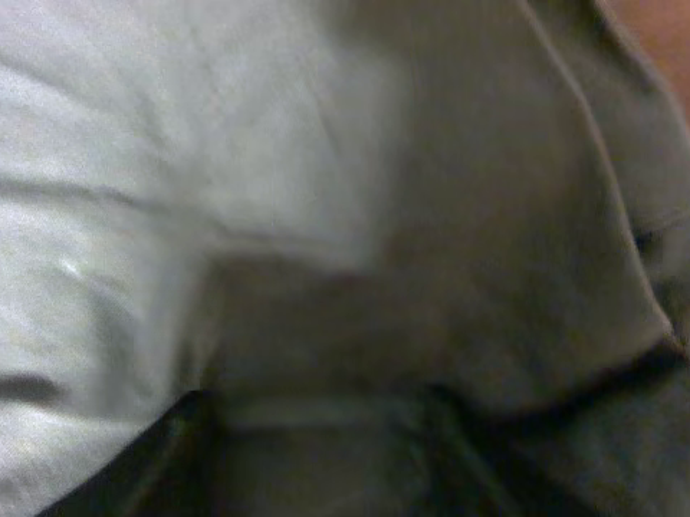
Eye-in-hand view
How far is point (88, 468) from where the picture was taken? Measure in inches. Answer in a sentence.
In camera coordinates, point (88, 468) has a depth of 4 in.
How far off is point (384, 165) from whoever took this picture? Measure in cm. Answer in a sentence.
Point (384, 165) is at a depth of 10 cm.
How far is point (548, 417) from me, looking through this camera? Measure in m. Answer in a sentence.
Point (548, 417) has a depth from the camera of 0.10 m.
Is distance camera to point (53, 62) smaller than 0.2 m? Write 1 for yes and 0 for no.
1
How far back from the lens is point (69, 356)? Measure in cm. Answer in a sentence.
The z-distance from the camera to point (69, 356) is 10 cm.
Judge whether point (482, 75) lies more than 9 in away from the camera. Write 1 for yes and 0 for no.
0
